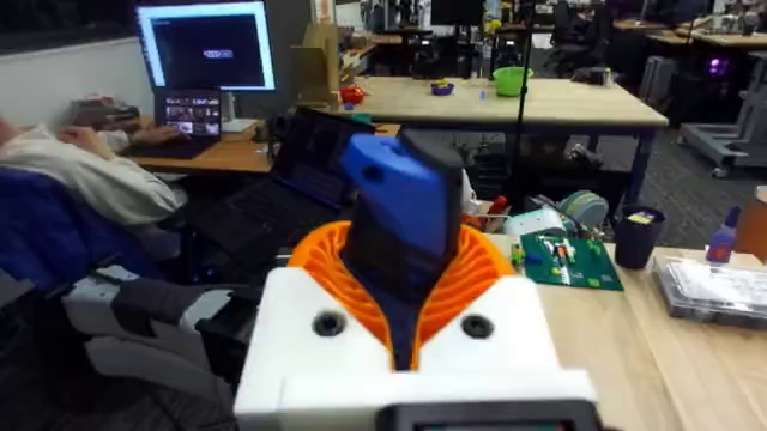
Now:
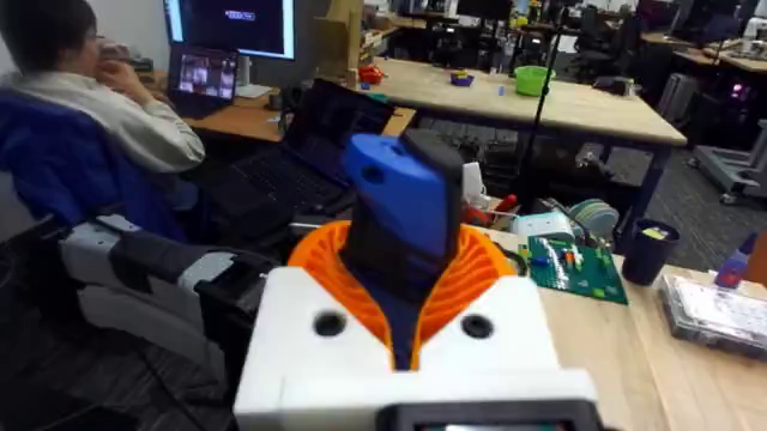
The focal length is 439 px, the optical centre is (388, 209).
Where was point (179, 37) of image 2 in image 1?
[161, 82]
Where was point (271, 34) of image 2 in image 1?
[250, 67]
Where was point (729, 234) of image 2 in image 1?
[725, 207]
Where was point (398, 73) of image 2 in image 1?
[380, 90]
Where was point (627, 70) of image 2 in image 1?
[604, 58]
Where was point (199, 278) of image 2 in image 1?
[199, 317]
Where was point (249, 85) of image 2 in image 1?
[235, 120]
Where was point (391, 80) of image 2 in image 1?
[373, 98]
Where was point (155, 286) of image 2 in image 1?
[158, 330]
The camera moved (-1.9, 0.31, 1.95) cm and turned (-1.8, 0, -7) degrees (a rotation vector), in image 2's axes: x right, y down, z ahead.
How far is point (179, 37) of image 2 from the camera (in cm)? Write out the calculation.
Match in image 1: (161, 82)
Lens distortion: small
With the camera's turn undone = (161, 82) rotated by (1.8, 0, 7) degrees = (177, 40)
Disparity in y = 40 - 37 = 3 px, too small to triangulate
Estimated depth ≈ 194.7 cm
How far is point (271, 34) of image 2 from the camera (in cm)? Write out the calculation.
Match in image 1: (250, 67)
Lens distortion: small
With the camera's turn undone = (250, 67) rotated by (1.8, 0, 7) degrees = (268, 36)
Disparity in x = 268 - 271 = -3 px, too small to triangulate
Estimated depth ≈ 186.3 cm
